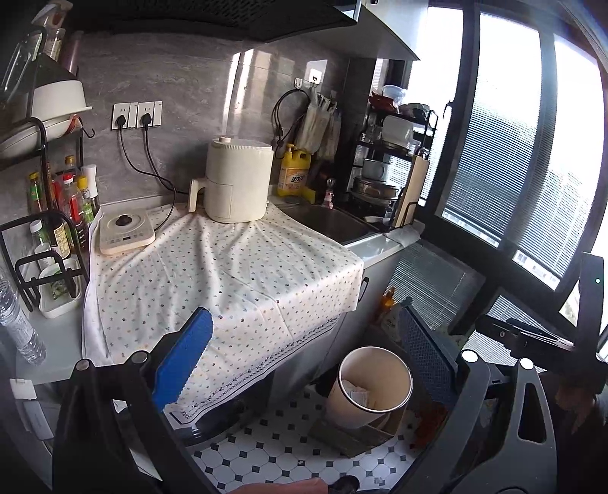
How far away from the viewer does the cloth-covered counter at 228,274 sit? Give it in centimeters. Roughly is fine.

52 centimeters

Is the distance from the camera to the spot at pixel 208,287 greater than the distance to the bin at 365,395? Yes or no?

no

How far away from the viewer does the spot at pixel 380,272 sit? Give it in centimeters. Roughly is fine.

89 centimeters

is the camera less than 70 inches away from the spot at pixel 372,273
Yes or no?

yes

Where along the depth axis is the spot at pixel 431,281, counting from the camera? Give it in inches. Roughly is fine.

41 inches

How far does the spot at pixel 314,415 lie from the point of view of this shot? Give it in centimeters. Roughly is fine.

101 centimeters

